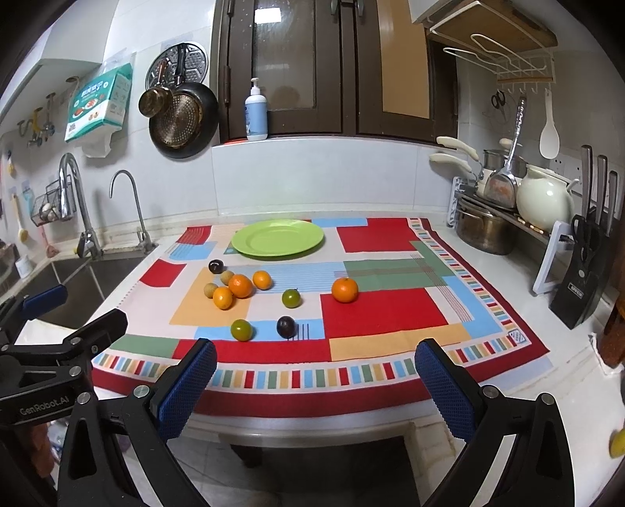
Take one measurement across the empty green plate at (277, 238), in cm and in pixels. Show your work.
Physical span ≈ 22.4 cm
Opposite edges: (231, 238), (324, 238)
Span in the image = 324 - 231 = 93 px
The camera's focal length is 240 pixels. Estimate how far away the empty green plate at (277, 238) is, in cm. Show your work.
Depth = focal length · physical span / span in the image = 240 · 22.4 / 93 = 57.8 cm
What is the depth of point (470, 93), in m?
0.48
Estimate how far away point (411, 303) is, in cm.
36.5
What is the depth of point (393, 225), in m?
0.65
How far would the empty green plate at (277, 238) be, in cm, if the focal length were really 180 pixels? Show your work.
Depth = focal length · physical span / span in the image = 180 · 22.4 / 93 = 43.4 cm
